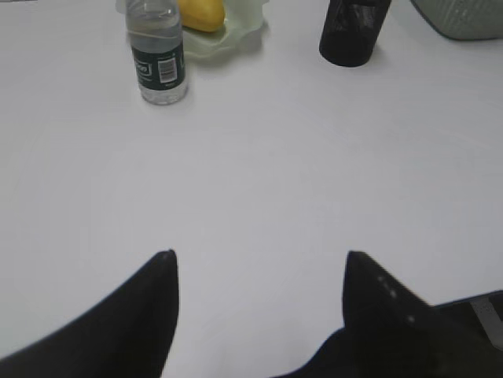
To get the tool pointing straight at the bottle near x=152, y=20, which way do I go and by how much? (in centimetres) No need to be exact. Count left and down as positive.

(10, -8)

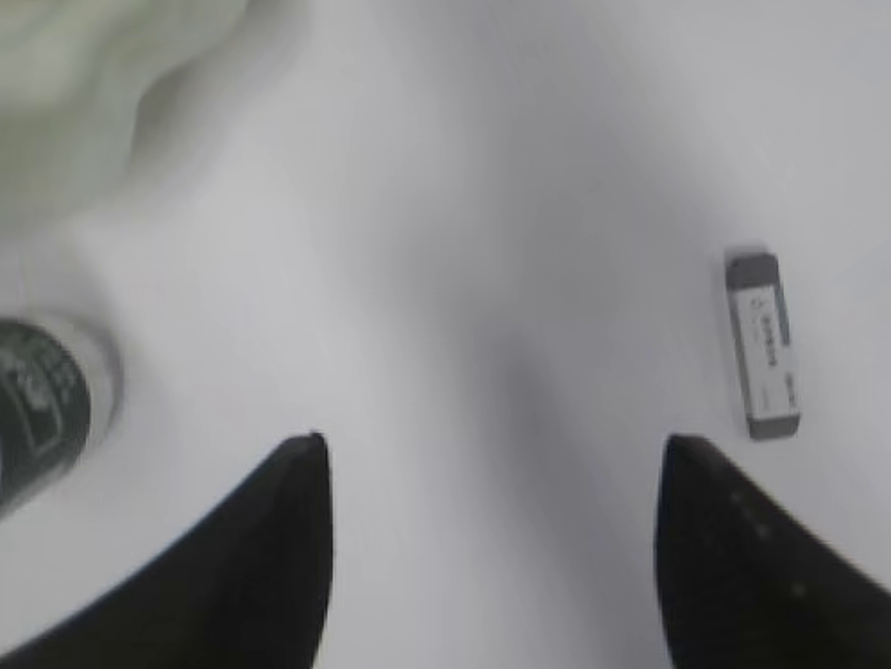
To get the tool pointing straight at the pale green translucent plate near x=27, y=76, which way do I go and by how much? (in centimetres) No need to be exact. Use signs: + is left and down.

(14, -3)

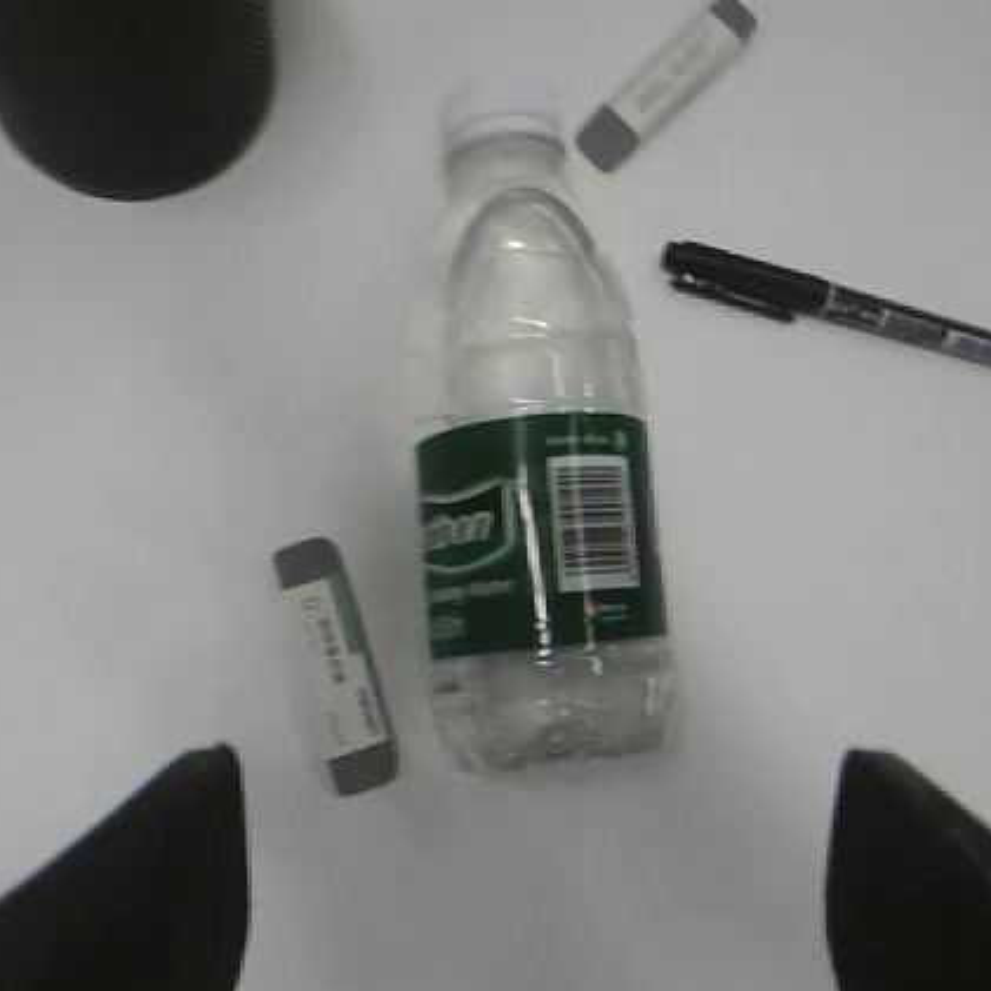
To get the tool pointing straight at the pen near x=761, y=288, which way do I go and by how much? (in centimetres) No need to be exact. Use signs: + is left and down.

(-7, -2)

